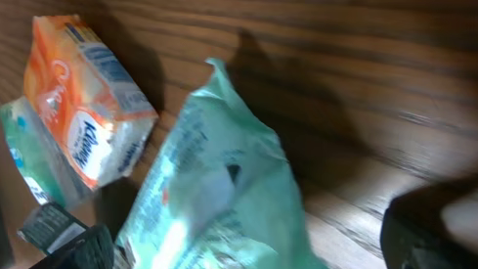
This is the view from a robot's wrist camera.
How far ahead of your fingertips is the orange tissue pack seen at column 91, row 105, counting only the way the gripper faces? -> 4.9 cm
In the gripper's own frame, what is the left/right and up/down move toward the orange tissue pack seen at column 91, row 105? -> left by 6.1 cm / up by 2.6 cm
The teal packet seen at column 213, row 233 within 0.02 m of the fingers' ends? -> yes
